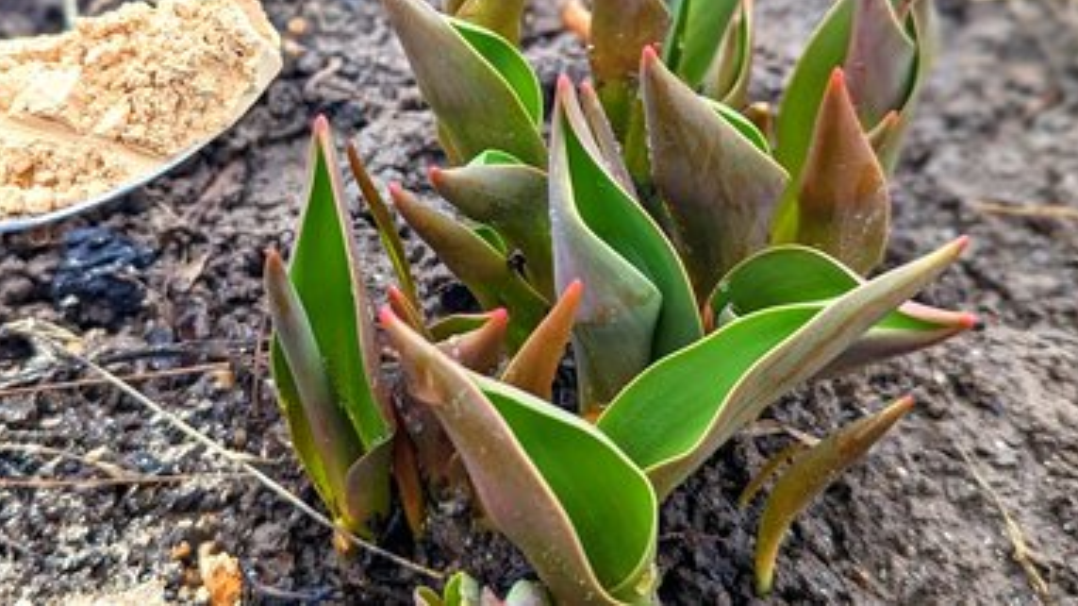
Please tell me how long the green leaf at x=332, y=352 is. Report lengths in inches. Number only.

2.3

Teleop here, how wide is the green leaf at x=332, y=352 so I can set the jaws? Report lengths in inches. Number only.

0.6

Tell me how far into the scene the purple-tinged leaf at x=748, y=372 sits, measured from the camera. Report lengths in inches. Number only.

10.7

